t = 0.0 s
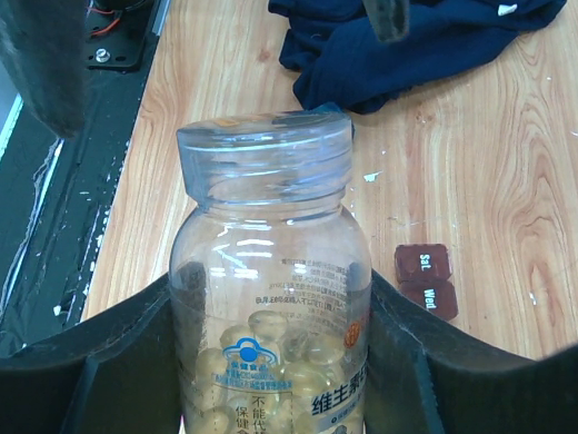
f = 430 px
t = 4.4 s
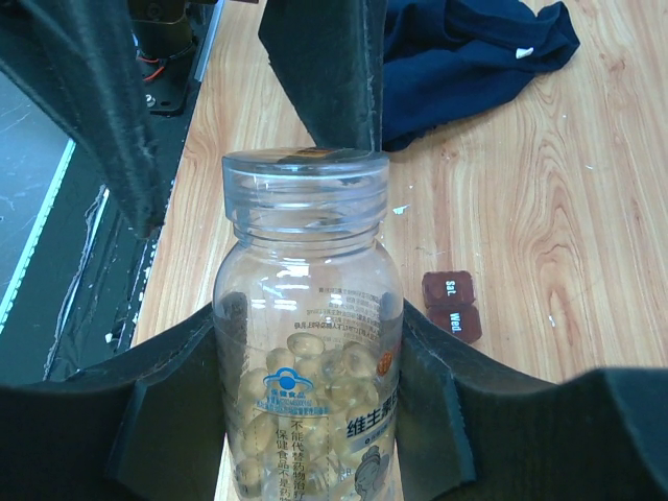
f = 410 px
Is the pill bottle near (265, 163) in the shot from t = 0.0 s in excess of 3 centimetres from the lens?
yes
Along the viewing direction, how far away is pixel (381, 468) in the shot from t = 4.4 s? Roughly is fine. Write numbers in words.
eleven centimetres
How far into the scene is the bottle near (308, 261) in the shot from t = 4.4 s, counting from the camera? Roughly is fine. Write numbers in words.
nine centimetres
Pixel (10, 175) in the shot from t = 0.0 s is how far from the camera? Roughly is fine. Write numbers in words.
forty centimetres
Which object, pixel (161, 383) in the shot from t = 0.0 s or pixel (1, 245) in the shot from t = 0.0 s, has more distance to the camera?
pixel (1, 245) in the shot from t = 0.0 s
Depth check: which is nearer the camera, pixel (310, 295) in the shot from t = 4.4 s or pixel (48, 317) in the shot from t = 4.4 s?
pixel (310, 295) in the shot from t = 4.4 s
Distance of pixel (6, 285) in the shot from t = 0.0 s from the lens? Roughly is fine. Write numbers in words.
thirty-six centimetres
